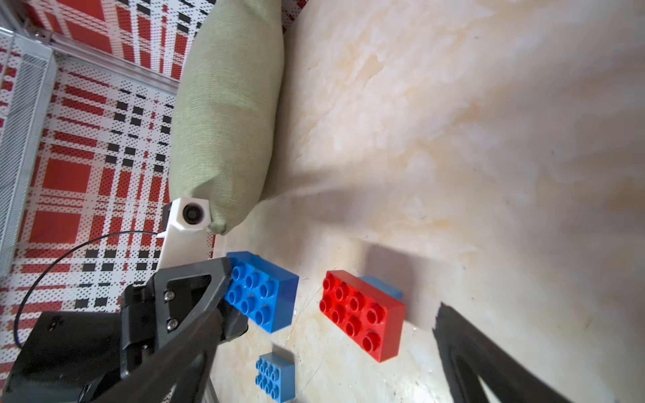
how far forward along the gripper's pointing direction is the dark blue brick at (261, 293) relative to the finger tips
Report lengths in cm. 4.1 cm.
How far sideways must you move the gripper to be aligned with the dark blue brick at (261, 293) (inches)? 1.6 in to the left.
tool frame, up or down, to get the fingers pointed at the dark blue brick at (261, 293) Down.
